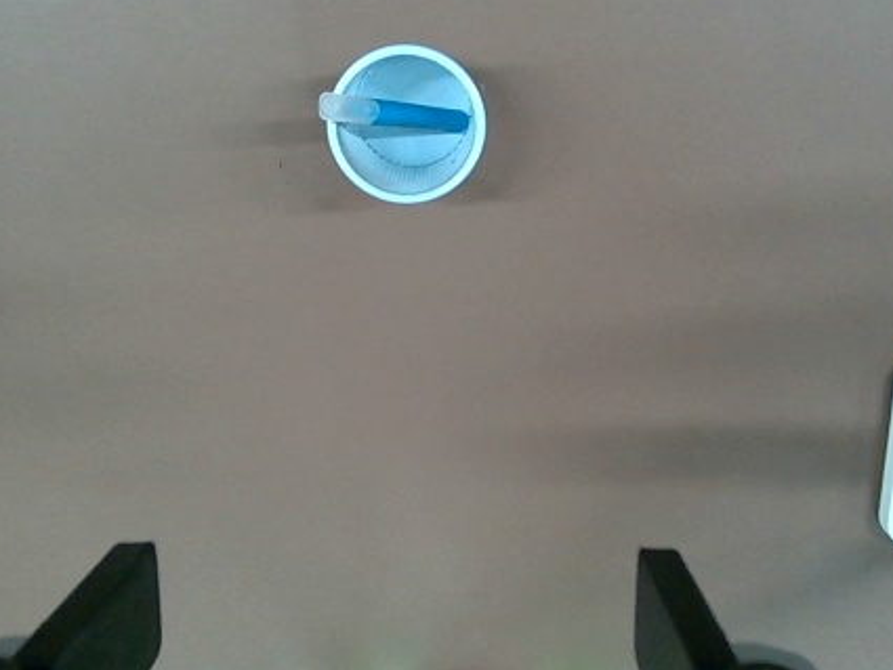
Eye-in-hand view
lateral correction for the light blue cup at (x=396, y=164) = left
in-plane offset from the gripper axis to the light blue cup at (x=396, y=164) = 1 inch to the left, 3 inches up
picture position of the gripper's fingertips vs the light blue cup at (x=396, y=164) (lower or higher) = lower
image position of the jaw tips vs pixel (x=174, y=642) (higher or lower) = higher
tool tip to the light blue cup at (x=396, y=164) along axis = 16 inches
